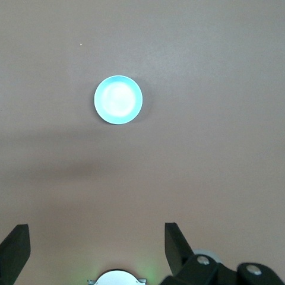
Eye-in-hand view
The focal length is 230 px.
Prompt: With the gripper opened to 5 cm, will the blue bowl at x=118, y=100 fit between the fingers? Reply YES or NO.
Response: NO

